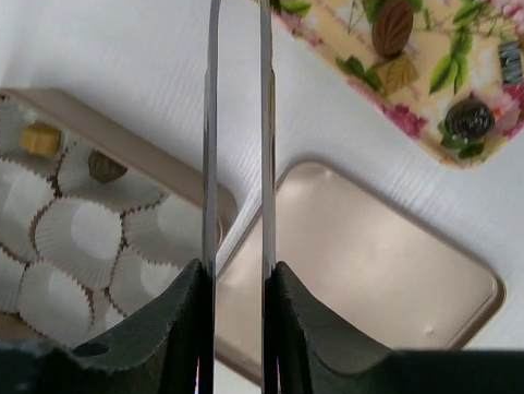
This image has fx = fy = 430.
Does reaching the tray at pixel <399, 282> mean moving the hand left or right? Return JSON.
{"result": "right"}

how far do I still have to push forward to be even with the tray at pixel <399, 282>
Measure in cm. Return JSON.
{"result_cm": 8.6}

